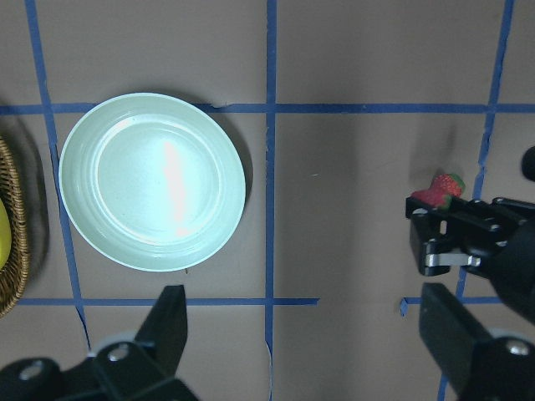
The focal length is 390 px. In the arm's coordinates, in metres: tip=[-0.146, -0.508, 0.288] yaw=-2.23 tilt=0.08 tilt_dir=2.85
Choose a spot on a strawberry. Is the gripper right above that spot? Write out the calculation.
Strawberry: at (450, 183)
Going straight down, the gripper lands at: (282, 161)
Offset right in the picture ≈ 0.179 m
Offset up in the picture ≈ -0.023 m
Picture right, in the arm's axes = (cos(yaw), sin(yaw)) = (cos(-2.23), sin(-2.23)) = (-0.612, -0.790)
Picture up, in the arm's axes = (-sin(yaw), cos(yaw)) = (0.790, -0.612)
Move = offset right × picture right + offset up × picture up = 0.179 × (-0.612, -0.790) + (-0.023) × (0.790, -0.612) = (-0.128, -0.127) m
New position = tip + move = (-0.146, -0.508) + (-0.128, -0.127) = (-0.274, -0.635) m
Length of the move = √((-0.128)² + (-0.127)²) = 0.180 m
Lined up (within 0.02 m)? 0.180 ≥ 0.02, so no
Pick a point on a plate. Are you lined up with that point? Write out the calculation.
Plate: at (153, 180)
Going straight down, the gripper lands at: (282, 161)
Offset right in the picture ≈ -0.145 m
Offset up in the picture ≈ -0.016 m
Picture right, in the arm's axes = (cos(yaw), sin(yaw)) = (cos(-2.23), sin(-2.23)) = (-0.612, -0.790)
Picture up, in the arm's axes = (-sin(yaw), cos(yaw)) = (0.790, -0.612)
Move = offset right × picture right + offset up × picture up = -0.145 × (-0.612, -0.790) + (-0.016) × (0.790, -0.612) = (0.076, 0.124) m
New position = tip + move = (-0.146, -0.508) + (0.076, 0.124) = (-0.070, -0.384) m
Length of the move = √(0.076² + 0.124²) = 0.145 m
Lined up (within 0.02 m)? 0.145 ≥ 0.02, so no
